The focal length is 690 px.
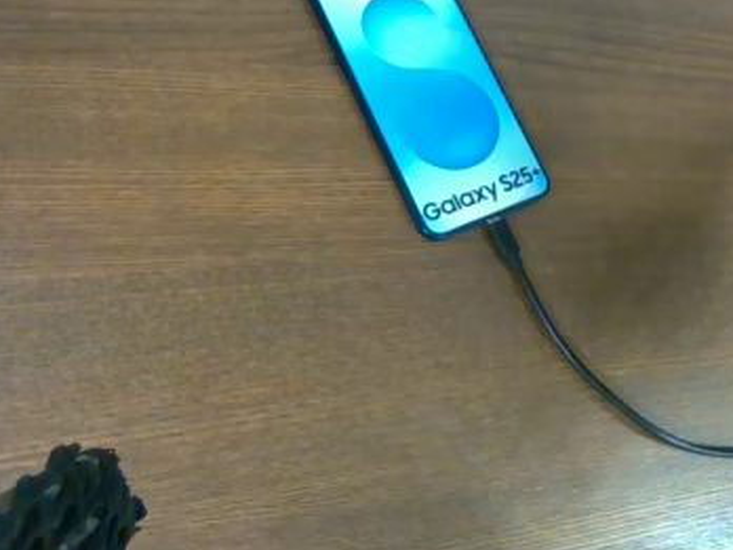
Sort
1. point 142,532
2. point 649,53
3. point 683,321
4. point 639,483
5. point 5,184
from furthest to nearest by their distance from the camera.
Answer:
point 649,53 > point 683,321 > point 639,483 > point 5,184 > point 142,532

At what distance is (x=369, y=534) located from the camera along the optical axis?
11.24 inches

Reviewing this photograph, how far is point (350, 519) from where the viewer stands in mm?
285

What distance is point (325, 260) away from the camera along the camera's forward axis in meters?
0.312

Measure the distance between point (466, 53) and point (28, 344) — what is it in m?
0.237

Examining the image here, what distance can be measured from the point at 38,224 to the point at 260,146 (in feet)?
0.311

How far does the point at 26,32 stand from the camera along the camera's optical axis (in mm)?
310

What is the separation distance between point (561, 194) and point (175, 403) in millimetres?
209

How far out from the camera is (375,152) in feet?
1.088

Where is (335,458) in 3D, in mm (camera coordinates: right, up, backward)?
(-12, -76, -291)

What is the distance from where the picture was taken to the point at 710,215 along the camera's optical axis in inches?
14.46

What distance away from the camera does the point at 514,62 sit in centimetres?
36.5

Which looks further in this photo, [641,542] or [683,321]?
[683,321]

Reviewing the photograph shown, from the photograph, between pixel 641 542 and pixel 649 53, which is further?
pixel 649 53

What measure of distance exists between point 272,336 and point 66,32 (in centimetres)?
16.2

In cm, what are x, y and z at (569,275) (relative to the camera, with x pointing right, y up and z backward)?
(10.3, 0.0, -33.7)

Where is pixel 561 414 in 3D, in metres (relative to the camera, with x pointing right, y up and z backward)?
(0.092, -0.066, -0.317)

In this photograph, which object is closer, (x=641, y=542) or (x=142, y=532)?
(x=142, y=532)

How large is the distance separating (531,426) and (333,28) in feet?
0.697

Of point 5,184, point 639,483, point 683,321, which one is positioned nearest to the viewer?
point 5,184

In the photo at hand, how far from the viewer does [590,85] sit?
372 millimetres

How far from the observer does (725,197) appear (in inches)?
14.70

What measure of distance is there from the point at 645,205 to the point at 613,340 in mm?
81
